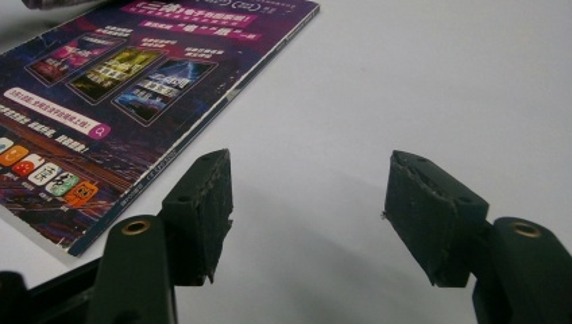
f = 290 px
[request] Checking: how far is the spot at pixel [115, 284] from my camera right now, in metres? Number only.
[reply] 0.051
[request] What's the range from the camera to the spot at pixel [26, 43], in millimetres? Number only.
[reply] 243
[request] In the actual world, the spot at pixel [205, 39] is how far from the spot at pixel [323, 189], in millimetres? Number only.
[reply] 163
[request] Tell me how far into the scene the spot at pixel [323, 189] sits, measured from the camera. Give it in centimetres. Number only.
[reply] 14.1
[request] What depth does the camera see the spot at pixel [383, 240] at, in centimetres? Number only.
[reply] 12.3
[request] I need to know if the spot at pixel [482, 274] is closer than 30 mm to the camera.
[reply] no
